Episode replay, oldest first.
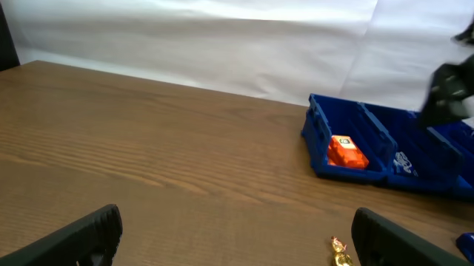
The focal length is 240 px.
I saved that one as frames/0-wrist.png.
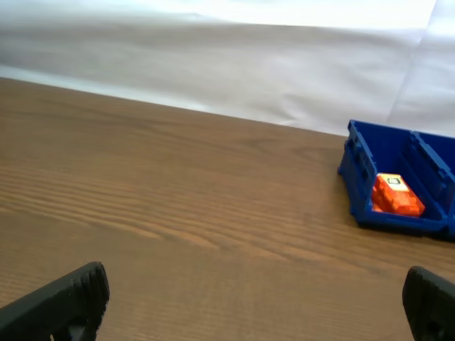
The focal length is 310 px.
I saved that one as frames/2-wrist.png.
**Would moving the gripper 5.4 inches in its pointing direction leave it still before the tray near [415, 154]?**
yes

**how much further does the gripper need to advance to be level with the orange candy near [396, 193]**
10.4 inches

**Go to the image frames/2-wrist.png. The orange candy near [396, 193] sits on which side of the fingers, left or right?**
right

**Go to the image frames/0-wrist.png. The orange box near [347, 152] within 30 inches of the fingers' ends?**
yes

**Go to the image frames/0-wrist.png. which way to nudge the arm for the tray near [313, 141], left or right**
right

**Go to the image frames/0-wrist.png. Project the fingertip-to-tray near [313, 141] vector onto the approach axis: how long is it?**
11.8 inches

